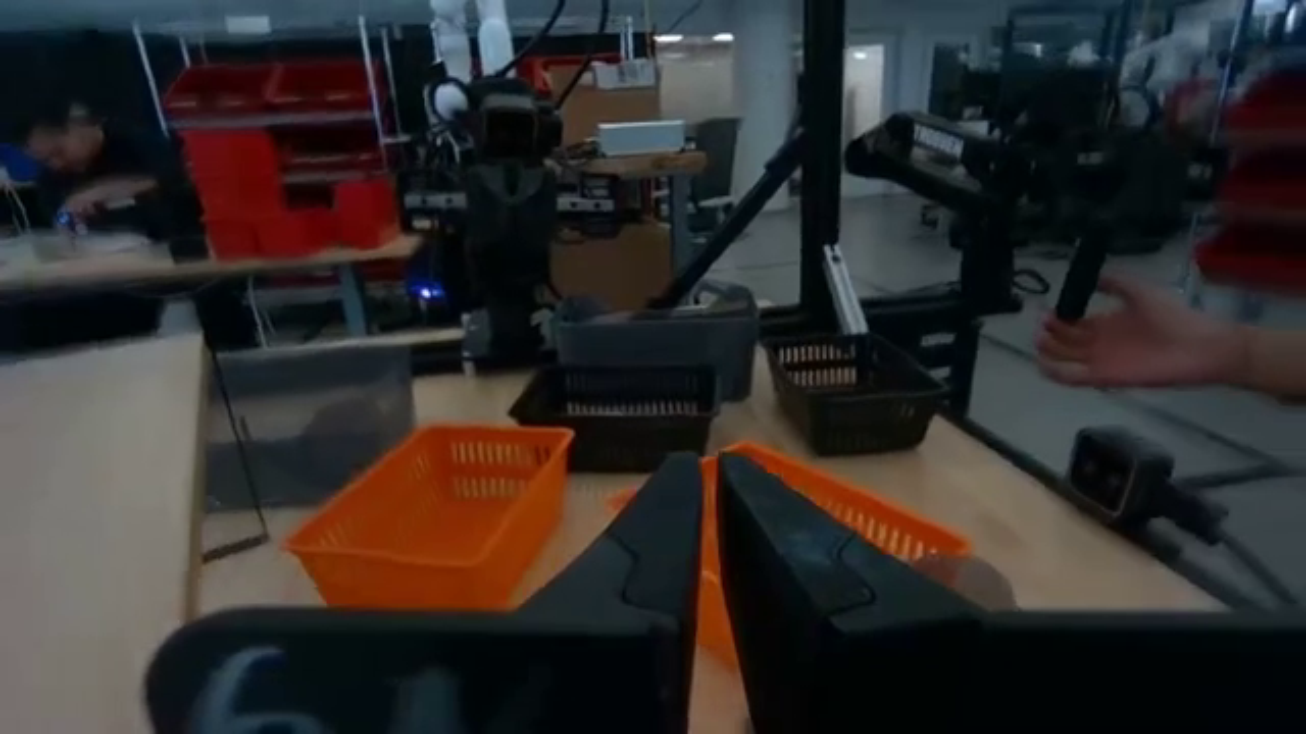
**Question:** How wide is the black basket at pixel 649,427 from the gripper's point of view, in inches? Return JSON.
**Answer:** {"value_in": 5.8}

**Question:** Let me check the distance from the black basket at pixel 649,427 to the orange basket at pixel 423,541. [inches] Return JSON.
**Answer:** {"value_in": 6.9}

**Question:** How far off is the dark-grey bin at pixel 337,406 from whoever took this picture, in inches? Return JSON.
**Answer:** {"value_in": 19.5}

